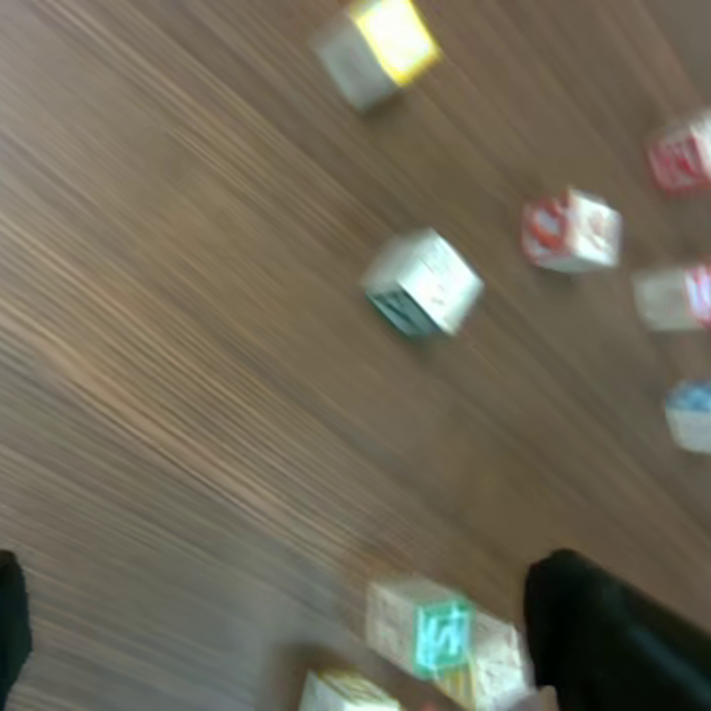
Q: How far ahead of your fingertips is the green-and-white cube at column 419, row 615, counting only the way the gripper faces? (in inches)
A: Roughly 4.6 in.
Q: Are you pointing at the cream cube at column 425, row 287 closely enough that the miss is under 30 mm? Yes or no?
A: No.
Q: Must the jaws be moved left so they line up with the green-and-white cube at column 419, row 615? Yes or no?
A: No.
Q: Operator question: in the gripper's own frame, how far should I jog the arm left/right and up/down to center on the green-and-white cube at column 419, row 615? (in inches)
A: Right by 2.2 in, down by 5.4 in.
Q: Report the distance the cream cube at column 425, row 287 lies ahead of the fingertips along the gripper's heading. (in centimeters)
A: Roughly 17.9 cm.
